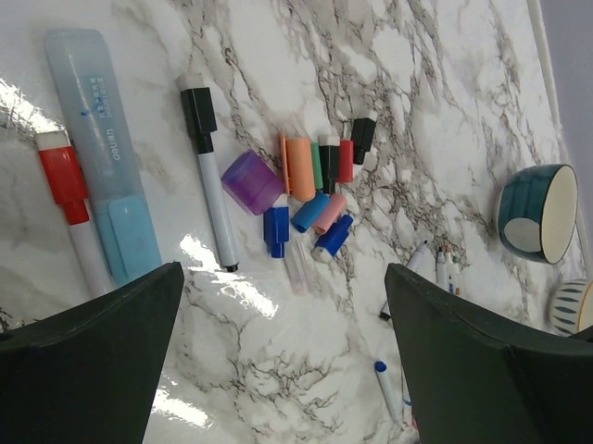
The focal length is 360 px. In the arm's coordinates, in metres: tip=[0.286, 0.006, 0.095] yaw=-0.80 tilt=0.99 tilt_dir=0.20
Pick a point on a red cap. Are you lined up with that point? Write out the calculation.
Red cap: at (56, 153)
Spot straight below the gripper: (202, 248)
Gap right in the picture ~ -0.070 m
Gap up in the picture ~ 0.050 m
Picture right, in the arm's axes = (cos(yaw), sin(yaw)) = (cos(-0.80), sin(-0.80)) = (0.697, -0.717)
Picture up, in the arm's axes = (-sin(yaw), cos(yaw)) = (0.717, 0.697)
Move = gap right * picture right + gap up * picture up = -0.070 * (0.697, -0.717) + 0.050 * (0.717, 0.697) = (-0.013, 0.085) m
Target = tip + move = (0.286, 0.006) + (-0.013, 0.085) = (0.273, 0.091) m
Distance to move = sqrt((-0.013)**2 + 0.085**2) = 0.086 m
Lined up (within 0.02 m)? 0.086 >= 0.02, so no
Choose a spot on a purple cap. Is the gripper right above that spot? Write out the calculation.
Purple cap: at (252, 184)
Spot straight below the gripper: (202, 248)
Gap right in the picture ~ 0.024 m
Gap up in the picture ~ 0.036 m
Picture right, in the arm's axes = (cos(yaw), sin(yaw)) = (cos(-0.80), sin(-0.80)) = (0.697, -0.717)
Picture up, in the arm's axes = (-sin(yaw), cos(yaw)) = (0.717, 0.697)
Move = gap right * picture right + gap up * picture up = 0.024 * (0.697, -0.717) + 0.036 * (0.717, 0.697) = (0.043, 0.008) m
Target = tip + move = (0.286, 0.006) + (0.043, 0.008) = (0.329, 0.014) m
Distance to move = sqrt(0.043**2 + 0.008**2) = 0.044 m
Lined up (within 0.02 m)? 0.044 >= 0.02, so no
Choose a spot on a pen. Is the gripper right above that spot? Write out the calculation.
Pen: at (196, 99)
Spot straight below the gripper: (202, 248)
Gap right in the picture ~ -0.008 m
Gap up in the picture ~ 0.080 m
Picture right, in the arm's axes = (cos(yaw), sin(yaw)) = (cos(-0.80), sin(-0.80)) = (0.697, -0.717)
Picture up, in the arm's axes = (-sin(yaw), cos(yaw)) = (0.717, 0.697)
Move = gap right * picture right + gap up * picture up = -0.008 * (0.697, -0.717) + 0.080 * (0.717, 0.697) = (0.052, 0.061) m
Target = tip + move = (0.286, 0.006) + (0.052, 0.061) = (0.338, 0.067) m
Distance to move = sqrt(0.052**2 + 0.061**2) = 0.080 m
Lined up (within 0.02 m)? 0.080 >= 0.02, so no
